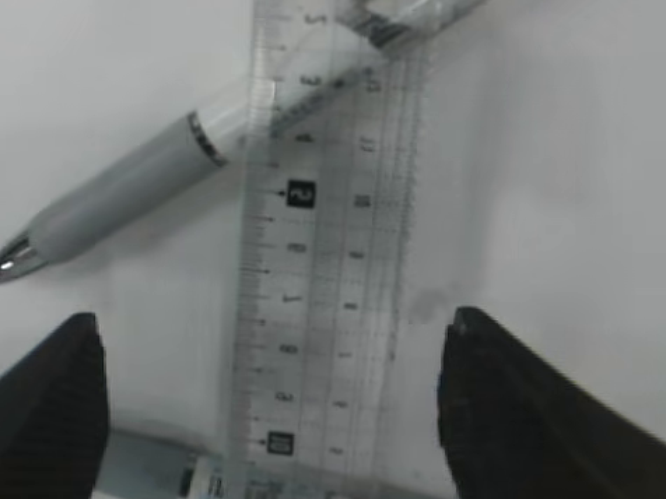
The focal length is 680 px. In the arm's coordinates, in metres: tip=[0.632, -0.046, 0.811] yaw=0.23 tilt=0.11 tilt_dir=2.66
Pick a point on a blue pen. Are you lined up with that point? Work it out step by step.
Blue pen: at (156, 471)
Going straight down, the gripper lands at: (272, 308)
Error right in the picture ≈ -0.023 m
Error up in the picture ≈ -0.039 m
Picture right, in the arm's axes = (cos(yaw), sin(yaw)) = (cos(0.23), sin(0.23)) = (0.974, 0.228)
Picture up, in the arm's axes = (-sin(yaw), cos(yaw)) = (-0.228, 0.974)
Move = error right · picture right + error up · picture up = -0.023 · (0.974, 0.228) + (-0.039) · (-0.228, 0.974) = (-0.014, -0.043) m
Goal = tip + move = (0.632, -0.046) + (-0.014, -0.043) = (0.618, -0.089) m
Distance to move = √((-0.014)² + (-0.043)²) = 0.045 m
Lined up (within 0.02 m)? 0.045 ≥ 0.02, so no
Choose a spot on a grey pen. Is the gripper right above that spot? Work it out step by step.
Grey pen: at (136, 192)
Going straight down, the gripper lands at: (272, 308)
Error right in the picture ≈ -0.025 m
Error up in the picture ≈ 0.020 m
Picture right, in the arm's axes = (cos(yaw), sin(yaw)) = (cos(0.23), sin(0.23)) = (0.974, 0.228)
Picture up, in the arm's axes = (-sin(yaw), cos(yaw)) = (-0.228, 0.974)
Move = error right · picture right + error up · picture up = -0.025 · (0.974, 0.228) + 0.020 · (-0.228, 0.974) = (-0.029, 0.014) m
Goal = tip + move = (0.632, -0.046) + (-0.029, 0.014) = (0.603, -0.032) m
Distance to move = √((-0.029)² + 0.014²) = 0.032 m
Lined up (within 0.02 m)? 0.032 ≥ 0.02, so no
